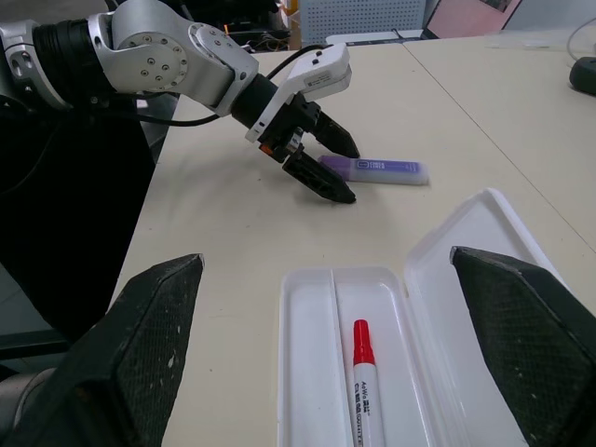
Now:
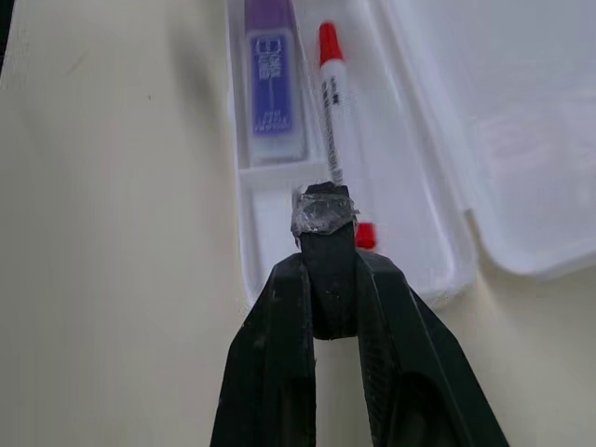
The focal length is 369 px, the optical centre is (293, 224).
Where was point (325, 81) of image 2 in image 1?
[357, 383]
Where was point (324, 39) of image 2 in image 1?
[358, 338]
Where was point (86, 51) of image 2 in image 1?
hidden
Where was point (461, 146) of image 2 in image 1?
out of view
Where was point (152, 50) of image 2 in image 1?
[220, 324]
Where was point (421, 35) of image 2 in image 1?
[437, 347]
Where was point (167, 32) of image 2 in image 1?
[233, 307]
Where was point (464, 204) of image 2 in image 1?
out of view
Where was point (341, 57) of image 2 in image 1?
[372, 359]
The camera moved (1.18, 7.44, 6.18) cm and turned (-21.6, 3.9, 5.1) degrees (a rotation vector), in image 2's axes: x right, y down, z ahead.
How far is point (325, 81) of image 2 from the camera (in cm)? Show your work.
In image 1: (357, 383)
Lens distortion: small
With the camera's turn undone = (357, 383) rotated by (21.6, -3.9, -5.1) degrees = (334, 230)
Disparity in y = 230 − 81 = 149 px
Pixels from centre = 230 − 224 = 6 px
Depth = (focal length × move down − pixels from centre × move ahead) ÷ disparity = (369 × 7.44 − 6 × 6.18) ÷ 149 = (2745.36 − 37.08) ÷ 149 = 2708.28 ÷ 149 = 18.2 cm
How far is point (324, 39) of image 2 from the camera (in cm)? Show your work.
In image 1: (358, 338)
Lens distortion: small
With the camera's turn undone = (358, 338) rotated by (21.6, -3.9, -5.1) degrees = (333, 190)
Disparity in y = 190 − 39 = 151 px
Pixels from centre = 190 − 224 = -34 px
Depth = (focal length × move down − pixels from centre × move ahead) ÷ disparity = (369 × 7.44 − (-34) × 6.18) ÷ 151 = (2745.36 − (-210.12)) ÷ 151 = 2955.48 ÷ 151 = 19.6 cm
